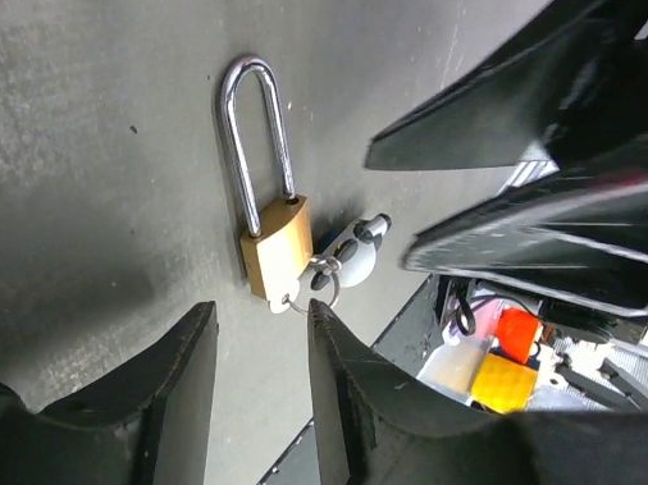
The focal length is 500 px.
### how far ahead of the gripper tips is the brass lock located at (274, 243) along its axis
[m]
0.028 m

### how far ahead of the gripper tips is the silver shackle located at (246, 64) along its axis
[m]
0.049 m

